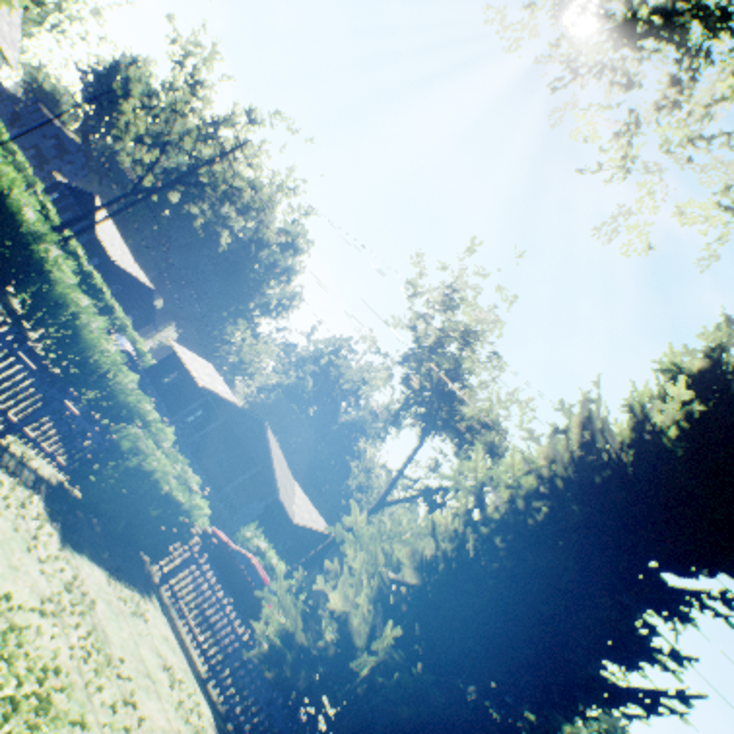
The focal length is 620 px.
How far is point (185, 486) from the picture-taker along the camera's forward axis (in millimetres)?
13896

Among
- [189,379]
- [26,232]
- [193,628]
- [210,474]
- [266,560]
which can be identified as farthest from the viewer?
[189,379]

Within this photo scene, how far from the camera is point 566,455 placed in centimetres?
1302

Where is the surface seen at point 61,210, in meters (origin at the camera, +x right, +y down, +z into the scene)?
(-37.60, -19.12, 73.40)

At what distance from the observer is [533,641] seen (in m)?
11.1

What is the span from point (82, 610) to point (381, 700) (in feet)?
16.1

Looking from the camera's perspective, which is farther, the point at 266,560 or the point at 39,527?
the point at 266,560

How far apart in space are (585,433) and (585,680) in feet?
18.5

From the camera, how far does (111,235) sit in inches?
2633

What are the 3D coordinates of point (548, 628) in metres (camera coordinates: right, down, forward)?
(2.90, 4.23, 10.36)

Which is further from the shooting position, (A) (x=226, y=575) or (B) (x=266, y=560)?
(B) (x=266, y=560)

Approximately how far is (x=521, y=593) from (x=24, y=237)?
61.5 feet

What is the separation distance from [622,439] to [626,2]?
8.59 metres

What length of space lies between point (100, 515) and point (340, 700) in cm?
597

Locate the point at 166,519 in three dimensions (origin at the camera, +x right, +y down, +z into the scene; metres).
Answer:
(-4.49, 3.38, 13.57)

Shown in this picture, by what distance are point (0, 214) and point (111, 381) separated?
9.23 m

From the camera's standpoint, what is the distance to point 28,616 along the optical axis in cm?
719

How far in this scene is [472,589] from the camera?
36.9 feet

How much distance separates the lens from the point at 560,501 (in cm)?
1191

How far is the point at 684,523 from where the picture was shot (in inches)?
478

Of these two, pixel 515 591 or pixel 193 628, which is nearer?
pixel 515 591

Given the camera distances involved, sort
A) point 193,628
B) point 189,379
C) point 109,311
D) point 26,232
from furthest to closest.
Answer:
point 109,311 > point 189,379 > point 26,232 > point 193,628

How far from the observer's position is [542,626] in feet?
37.7
